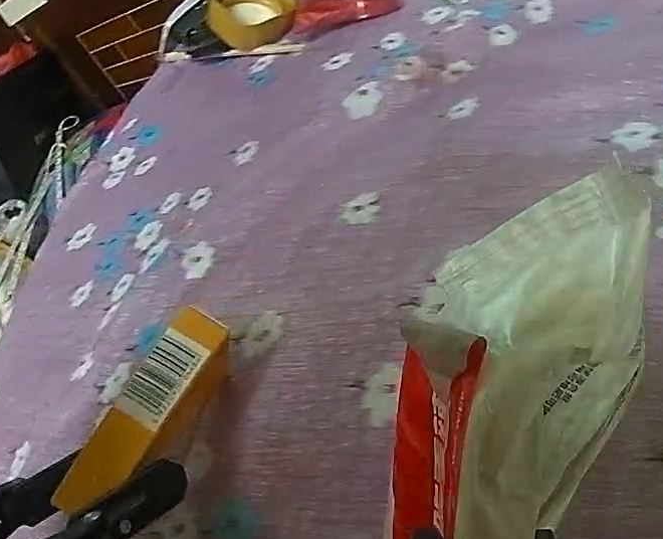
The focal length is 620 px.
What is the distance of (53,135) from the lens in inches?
50.82

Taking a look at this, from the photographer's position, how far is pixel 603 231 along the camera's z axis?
4.69 inches

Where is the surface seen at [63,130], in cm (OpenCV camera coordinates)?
(-61.4, -33.1, 128.5)

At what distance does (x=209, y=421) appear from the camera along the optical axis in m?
0.29

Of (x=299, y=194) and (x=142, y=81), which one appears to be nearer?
(x=299, y=194)

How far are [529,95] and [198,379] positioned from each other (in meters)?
0.24

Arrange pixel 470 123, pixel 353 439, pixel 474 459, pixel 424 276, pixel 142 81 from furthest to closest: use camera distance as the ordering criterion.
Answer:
pixel 142 81
pixel 470 123
pixel 424 276
pixel 353 439
pixel 474 459

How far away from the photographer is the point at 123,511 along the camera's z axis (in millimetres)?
204

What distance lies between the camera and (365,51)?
446 mm

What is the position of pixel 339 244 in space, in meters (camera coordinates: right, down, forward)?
(0.004, -0.013, 0.321)

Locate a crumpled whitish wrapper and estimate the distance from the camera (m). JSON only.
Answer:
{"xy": [545, 346], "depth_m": 0.105}

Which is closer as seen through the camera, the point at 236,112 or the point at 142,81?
the point at 236,112

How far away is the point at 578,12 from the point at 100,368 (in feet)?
1.25

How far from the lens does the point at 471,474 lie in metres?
0.10

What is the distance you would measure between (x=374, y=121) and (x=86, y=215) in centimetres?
25.2

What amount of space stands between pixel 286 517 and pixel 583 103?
25.9cm

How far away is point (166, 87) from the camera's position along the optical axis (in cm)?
56.8

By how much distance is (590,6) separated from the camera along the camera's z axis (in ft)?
1.23
